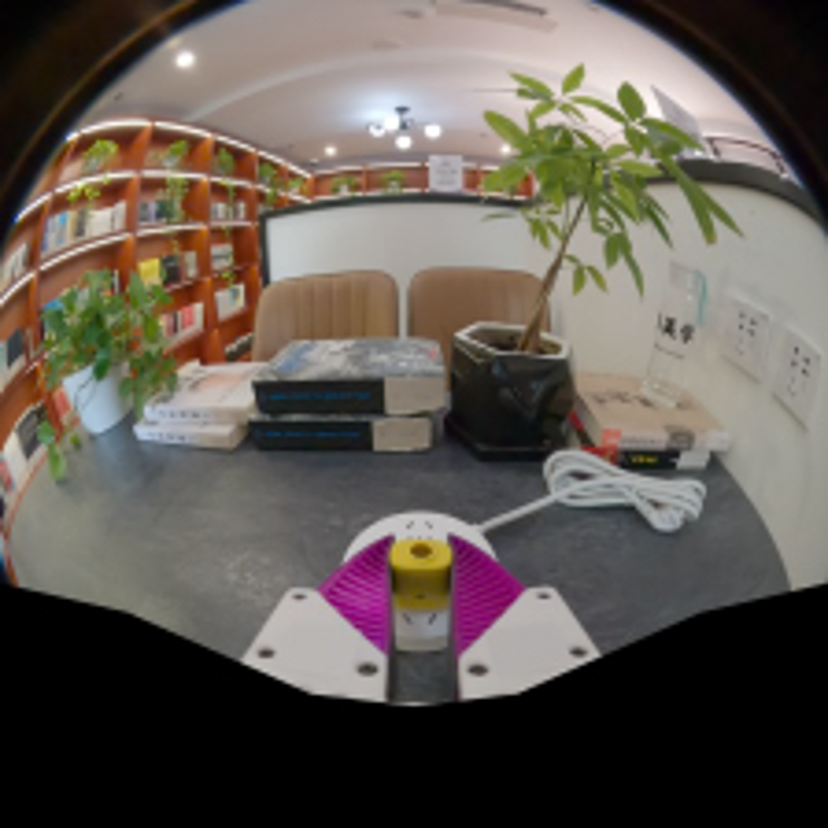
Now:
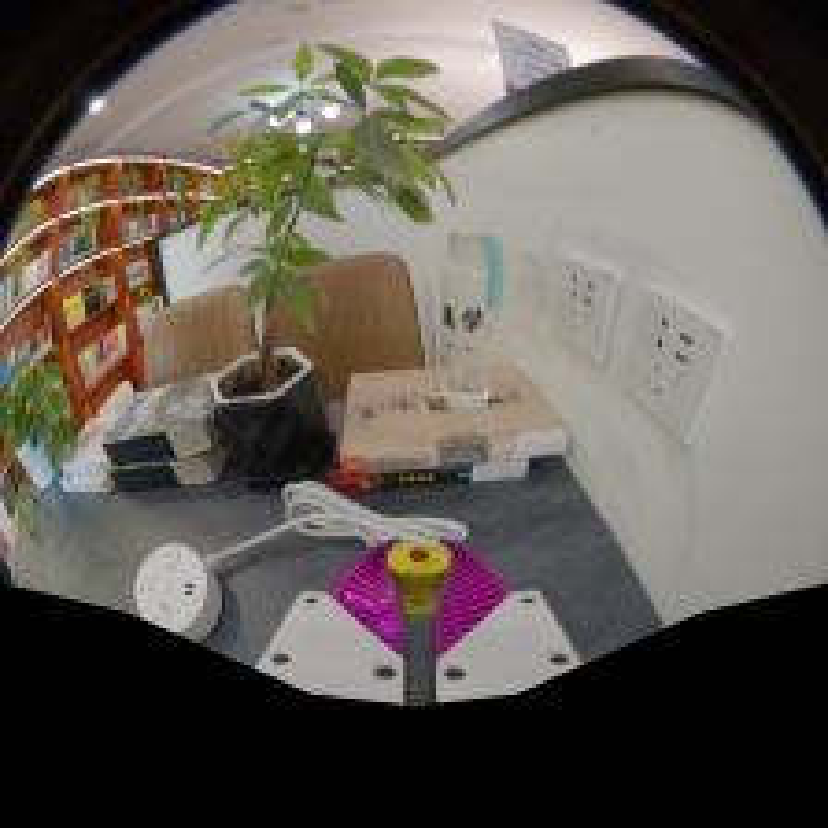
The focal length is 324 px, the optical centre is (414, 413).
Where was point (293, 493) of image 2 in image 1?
[563, 460]
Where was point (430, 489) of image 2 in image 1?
[651, 472]
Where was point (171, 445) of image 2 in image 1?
[385, 397]
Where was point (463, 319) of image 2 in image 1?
[681, 331]
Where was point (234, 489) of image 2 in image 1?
[460, 460]
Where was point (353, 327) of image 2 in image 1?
hidden
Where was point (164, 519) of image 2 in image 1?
[352, 487]
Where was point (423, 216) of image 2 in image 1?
[670, 242]
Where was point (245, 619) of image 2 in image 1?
hidden
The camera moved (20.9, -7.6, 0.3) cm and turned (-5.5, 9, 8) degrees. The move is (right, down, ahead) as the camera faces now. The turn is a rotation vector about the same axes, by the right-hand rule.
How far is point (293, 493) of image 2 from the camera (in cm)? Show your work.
Match in image 1: (563, 460)
Lens distortion: too large to triangulate
Depth ~ 29.1 cm
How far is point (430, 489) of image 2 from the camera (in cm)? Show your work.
Match in image 1: (651, 472)
Lens distortion: too large to triangulate
Depth ~ 32.9 cm
